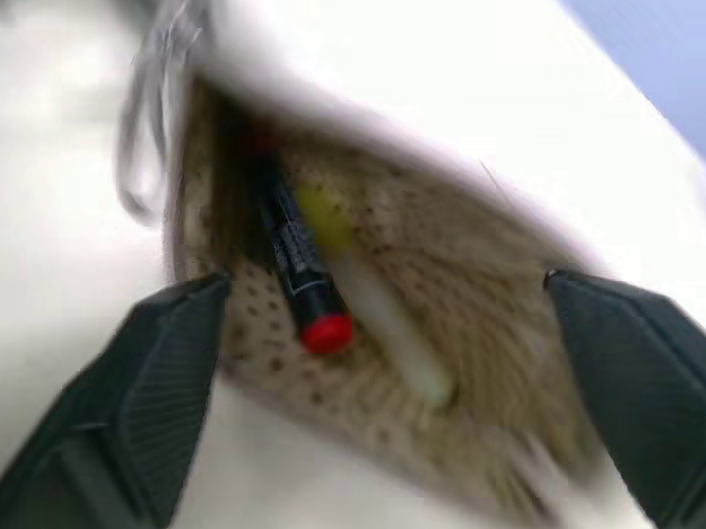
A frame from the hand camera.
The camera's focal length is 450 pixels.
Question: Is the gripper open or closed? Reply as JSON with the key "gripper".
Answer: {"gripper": "open"}

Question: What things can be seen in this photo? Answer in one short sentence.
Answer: A dark marker and a pale stick-like item with a yellow end lie in a spotted fabric pouch, between two black gripper fingers.

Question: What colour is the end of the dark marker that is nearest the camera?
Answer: Red

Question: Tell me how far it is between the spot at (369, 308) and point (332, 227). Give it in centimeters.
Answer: About 4 cm

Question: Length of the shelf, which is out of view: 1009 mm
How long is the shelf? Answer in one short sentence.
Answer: The shelf is 1009 mm long.

